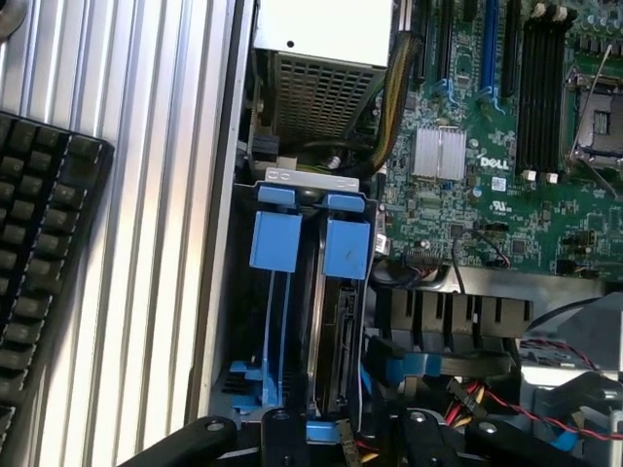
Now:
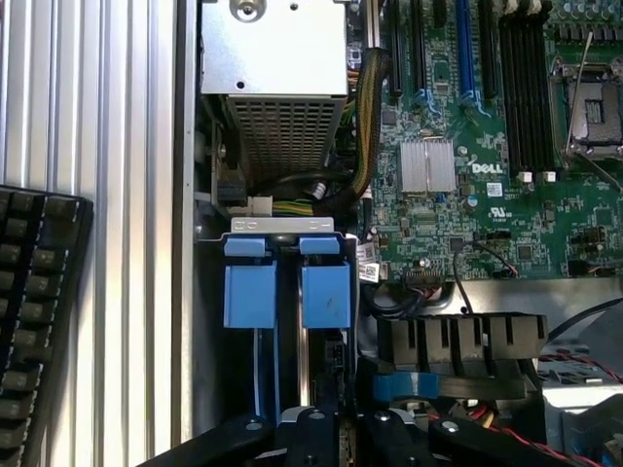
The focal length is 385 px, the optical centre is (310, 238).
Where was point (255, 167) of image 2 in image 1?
[280, 131]
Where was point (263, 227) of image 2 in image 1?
[294, 179]
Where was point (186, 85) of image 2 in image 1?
[241, 36]
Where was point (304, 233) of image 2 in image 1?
[331, 190]
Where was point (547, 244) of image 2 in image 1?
[540, 242]
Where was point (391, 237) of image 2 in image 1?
[397, 217]
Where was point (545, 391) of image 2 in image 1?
[523, 369]
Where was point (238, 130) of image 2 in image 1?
[276, 90]
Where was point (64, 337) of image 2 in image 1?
[74, 273]
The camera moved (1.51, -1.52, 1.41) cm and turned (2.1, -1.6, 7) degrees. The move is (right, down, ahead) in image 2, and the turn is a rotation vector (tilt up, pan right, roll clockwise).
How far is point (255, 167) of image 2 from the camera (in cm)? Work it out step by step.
Same point in image 1: (280, 131)
Lens distortion: small
Without the rotation = (280, 131) rotated by (-2.1, 1.6, -7) degrees = (279, 150)
Parallax in x = 279 - 255 = 24 px
Pixels from centre = 279 - 310 = -31 px
Depth = (focal length * move right - pixels from centre * move ahead) / parallax = (385 * 1.51 - (-31) * 1.41) / 24 = (581.35 - (-43.71)) / 24 = 625.06 / 24 = 26.0 cm
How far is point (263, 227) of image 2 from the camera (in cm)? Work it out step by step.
Same point in image 1: (294, 179)
Lens distortion: small
Without the rotation = (294, 179) rotated by (-2.1, 1.6, -7) degrees = (299, 195)
Parallax in x = 299 - 263 = 36 px
Pixels from centre = 299 - 310 = -11 px
Depth = (focal length * move right - pixels from centre * move ahead) / parallax = (385 * 1.51 - (-11) * 1.41) / 36 = (581.35 - (-15.51)) / 36 = 596.86 / 36 = 16.6 cm
